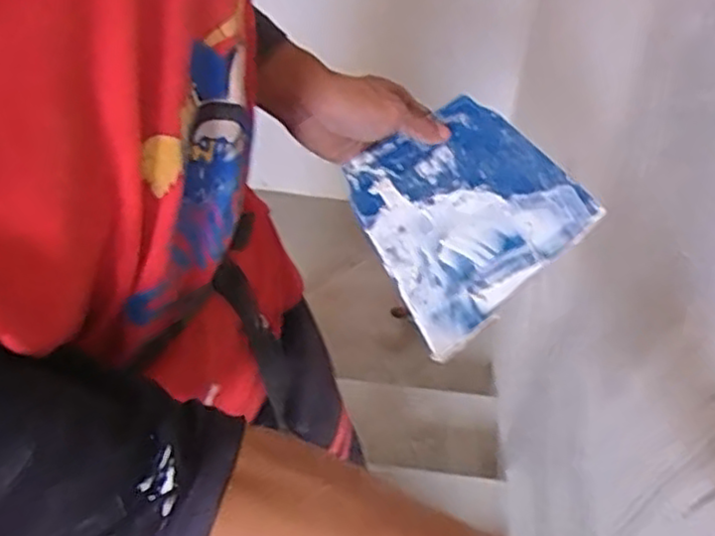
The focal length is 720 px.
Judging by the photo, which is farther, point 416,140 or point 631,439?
point 631,439

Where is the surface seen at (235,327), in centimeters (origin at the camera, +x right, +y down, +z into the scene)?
(-8.4, 4.1, 49.3)

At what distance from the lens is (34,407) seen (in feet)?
0.848

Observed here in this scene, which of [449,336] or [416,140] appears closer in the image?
[449,336]

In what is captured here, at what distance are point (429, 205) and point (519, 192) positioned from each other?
86 mm

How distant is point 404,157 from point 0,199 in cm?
33.8

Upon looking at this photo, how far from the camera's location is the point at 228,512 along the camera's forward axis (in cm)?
32.6

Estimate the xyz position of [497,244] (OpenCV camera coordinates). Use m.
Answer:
(0.102, -0.017, 0.523)

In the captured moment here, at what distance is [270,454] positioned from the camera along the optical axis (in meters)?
0.348

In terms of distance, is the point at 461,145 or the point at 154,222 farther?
the point at 461,145

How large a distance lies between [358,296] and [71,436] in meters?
1.721

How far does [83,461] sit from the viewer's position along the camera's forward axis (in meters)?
0.277

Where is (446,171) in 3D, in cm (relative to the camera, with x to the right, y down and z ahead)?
(6.6, -7.2, 53.2)

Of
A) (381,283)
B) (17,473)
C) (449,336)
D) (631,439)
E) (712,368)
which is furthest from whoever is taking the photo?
(381,283)

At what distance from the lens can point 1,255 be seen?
23.1 cm

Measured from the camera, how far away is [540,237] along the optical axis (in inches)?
21.28

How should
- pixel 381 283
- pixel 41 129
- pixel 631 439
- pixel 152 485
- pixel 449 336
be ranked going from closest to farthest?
pixel 41 129, pixel 152 485, pixel 449 336, pixel 631 439, pixel 381 283

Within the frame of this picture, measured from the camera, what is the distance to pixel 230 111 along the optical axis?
34.0 centimetres

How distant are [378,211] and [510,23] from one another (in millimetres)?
1405

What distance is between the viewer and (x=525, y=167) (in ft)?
1.865

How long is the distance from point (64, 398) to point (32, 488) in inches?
1.33

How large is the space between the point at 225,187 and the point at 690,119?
453 millimetres

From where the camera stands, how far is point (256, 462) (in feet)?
1.132
